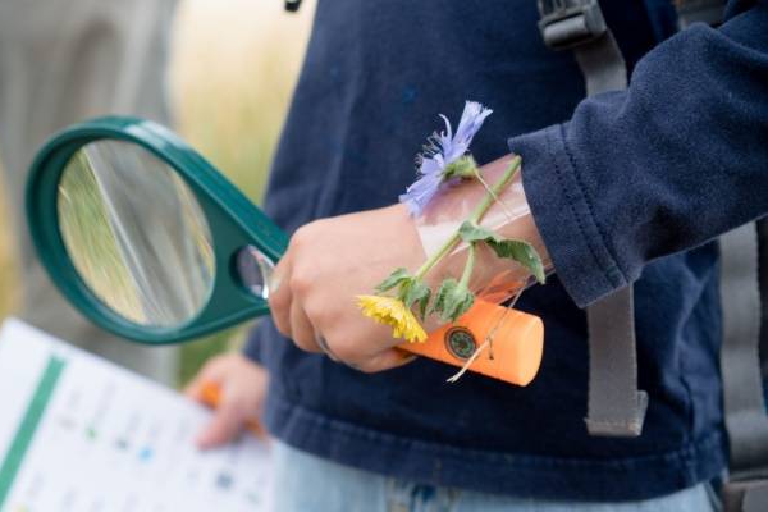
the magnifying glass distance from viewpoint = 69.6 cm
farther object (the green plastic frame | the flower stem at column 472, row 216) = the green plastic frame
distant one of point column 640, row 174, point column 393, row 36 = point column 393, row 36
